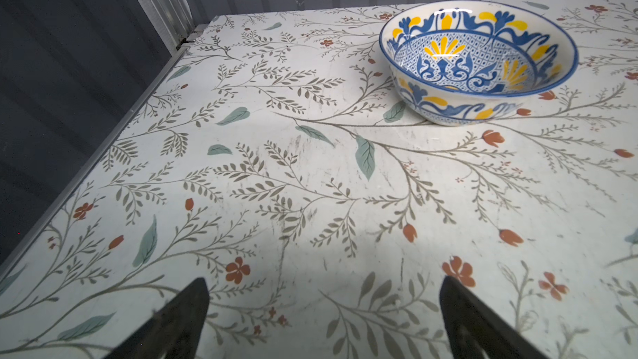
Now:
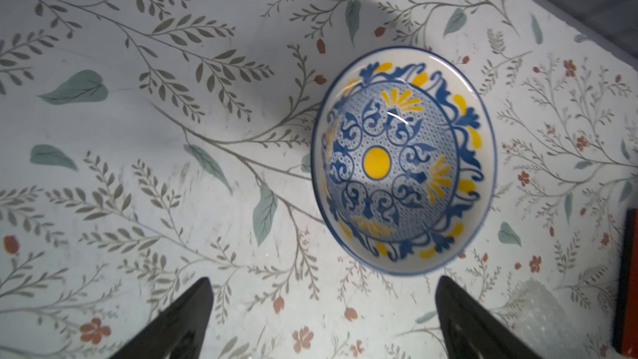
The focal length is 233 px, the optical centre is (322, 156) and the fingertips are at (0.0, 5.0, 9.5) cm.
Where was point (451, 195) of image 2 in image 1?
[533, 68]
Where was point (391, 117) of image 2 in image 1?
[443, 67]
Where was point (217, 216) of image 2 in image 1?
[327, 163]
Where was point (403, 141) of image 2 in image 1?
[464, 77]
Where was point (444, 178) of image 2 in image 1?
[518, 69]
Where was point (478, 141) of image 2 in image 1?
[522, 25]
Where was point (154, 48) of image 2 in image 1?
[273, 89]
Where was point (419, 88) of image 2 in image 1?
[450, 30]
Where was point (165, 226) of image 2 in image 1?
[288, 177]
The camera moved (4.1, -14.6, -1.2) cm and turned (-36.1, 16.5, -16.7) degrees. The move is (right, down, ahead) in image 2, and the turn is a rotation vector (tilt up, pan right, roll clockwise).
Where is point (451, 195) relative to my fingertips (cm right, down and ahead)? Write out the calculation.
Match in image 1: (533, 68)
Lens distortion: small
Corrected for the turn = (533, 68) rotated by (36.1, -16.5, 16.7) degrees = (530, -39)
Parallax in y = -39 - 195 = -234 px
Pixels from centre = -39 - 156 = -195 px
Depth = (focal length * move down - pixels from centre * move ahead) / parallax = (233 * (-14.6) - (-195) * (-1.2)) / (-234) = (-3401.8 - 234) / (-234) = -3635.8 / (-234) = 15.5 cm
Right of the camera: about 8.6 cm
Down from the camera: about 2.4 cm
From the fingertips = (right, down, depth) - fingertips = (8.6, 2.4, 15.5) - (0.0, 5.0, 9.5) = (8.6, -2.6, 6.0) cm
Would the fingertips close on that exact spot? no
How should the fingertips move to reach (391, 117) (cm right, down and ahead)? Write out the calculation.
Match in image 1: (443, 67)
Lens distortion: small
Corrected for the turn = (443, 67) rotated by (36.1, -16.5, 16.7) degrees = (458, -97)
Parallax in y = -97 - 117 = -214 px
Pixels from centre = -97 - 156 = -253 px
Depth = (focal length * move down - pixels from centre * move ahead) / parallax = (233 * (-14.6) - (-253) * (-1.2)) / (-214) = (-3401.8 - 303.6) / (-214) = -3705.4 / (-214) = 17.3 cm
Right of the camera: about 5.1 cm
Down from the camera: about -2.7 cm
From the fingertips = (right, down, depth) - fingertips = (5.1, -2.7, 17.3) - (0.0, 5.0, 9.5) = (5.1, -7.7, 7.8) cm
Would the fingertips close on that exact spot? no
